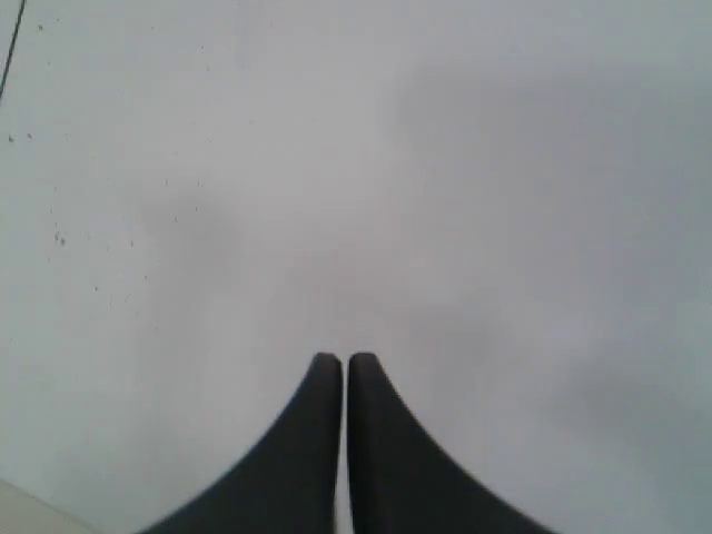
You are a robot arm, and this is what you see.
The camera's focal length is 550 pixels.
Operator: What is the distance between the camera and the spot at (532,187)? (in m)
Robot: I'd estimate 0.533 m.
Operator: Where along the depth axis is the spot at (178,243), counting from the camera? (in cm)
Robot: Maybe 61.6 cm.
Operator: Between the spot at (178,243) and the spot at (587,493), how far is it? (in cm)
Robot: Around 49.7 cm, point to point.
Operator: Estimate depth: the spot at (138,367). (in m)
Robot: 0.639 m, roughly.
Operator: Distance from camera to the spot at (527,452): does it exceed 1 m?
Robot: Nope.
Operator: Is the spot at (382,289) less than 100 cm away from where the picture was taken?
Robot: Yep.
